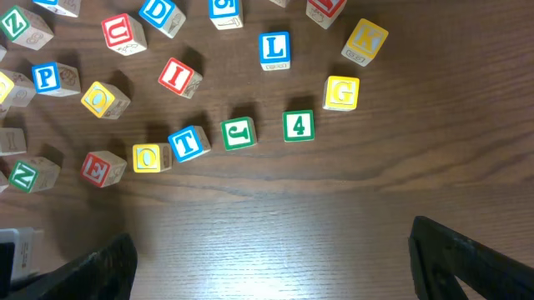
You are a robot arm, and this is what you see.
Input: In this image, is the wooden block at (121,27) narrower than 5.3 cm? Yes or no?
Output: yes
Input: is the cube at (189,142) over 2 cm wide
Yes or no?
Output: yes
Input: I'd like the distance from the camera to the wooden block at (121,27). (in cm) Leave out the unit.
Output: 28.2
